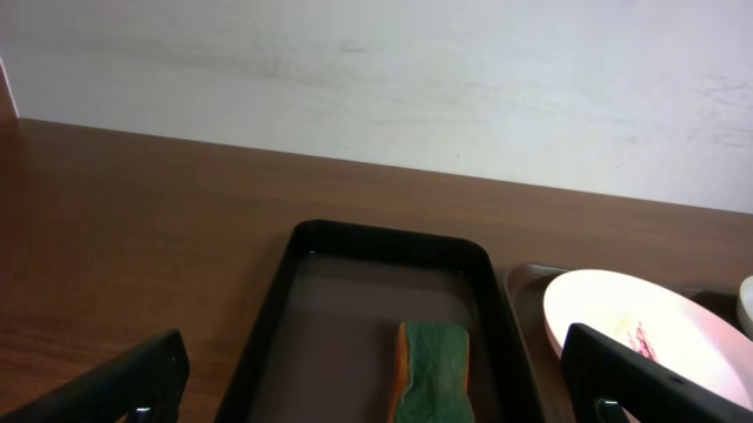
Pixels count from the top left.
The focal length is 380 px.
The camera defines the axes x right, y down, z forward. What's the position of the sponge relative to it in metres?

0.033, 0.116, 0.241

